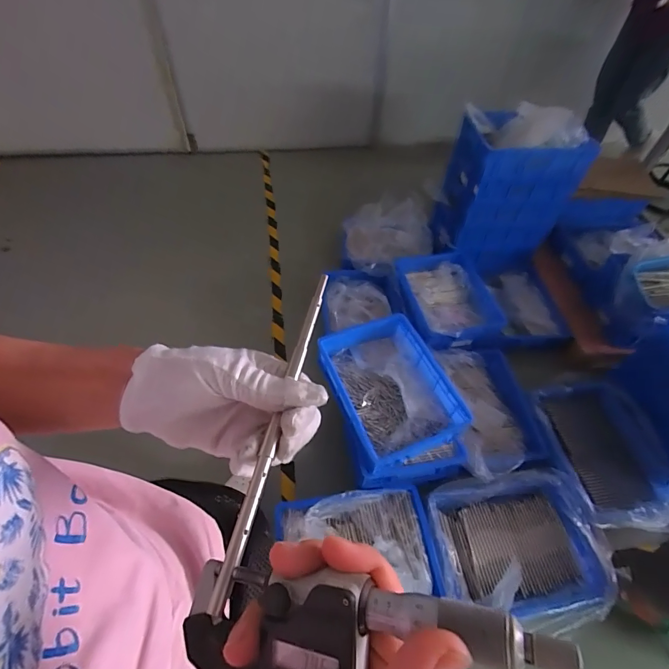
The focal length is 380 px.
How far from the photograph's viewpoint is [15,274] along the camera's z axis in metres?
1.74

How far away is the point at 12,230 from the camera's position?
177.8 centimetres

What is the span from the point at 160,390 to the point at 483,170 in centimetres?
133.6

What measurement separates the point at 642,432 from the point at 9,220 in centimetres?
262.5

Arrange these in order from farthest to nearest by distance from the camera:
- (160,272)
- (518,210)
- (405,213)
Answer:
(160,272)
(405,213)
(518,210)

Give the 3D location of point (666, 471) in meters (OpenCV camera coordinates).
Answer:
(0.913, 0.376, 1.057)

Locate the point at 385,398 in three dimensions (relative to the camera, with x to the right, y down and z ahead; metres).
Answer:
(0.148, 0.183, 1.108)

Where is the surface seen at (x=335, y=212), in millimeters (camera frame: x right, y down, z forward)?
(6, -591, 1862)

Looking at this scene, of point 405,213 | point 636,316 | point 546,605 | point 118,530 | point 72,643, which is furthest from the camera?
point 405,213

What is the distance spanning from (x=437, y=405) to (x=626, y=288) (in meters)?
0.73

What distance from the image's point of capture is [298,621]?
0.513 ft

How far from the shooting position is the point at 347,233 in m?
1.74

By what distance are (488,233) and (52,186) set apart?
6.598 ft

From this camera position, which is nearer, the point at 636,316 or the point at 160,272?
the point at 636,316

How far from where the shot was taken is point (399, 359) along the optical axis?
1135 mm

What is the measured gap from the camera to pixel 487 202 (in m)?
1.37

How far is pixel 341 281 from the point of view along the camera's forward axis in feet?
5.10

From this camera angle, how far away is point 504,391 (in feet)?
4.21

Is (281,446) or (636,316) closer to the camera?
(281,446)

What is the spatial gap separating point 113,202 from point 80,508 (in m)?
2.06

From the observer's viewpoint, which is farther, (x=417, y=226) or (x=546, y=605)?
(x=417, y=226)

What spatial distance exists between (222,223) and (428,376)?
1306 mm

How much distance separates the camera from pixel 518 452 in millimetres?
1156
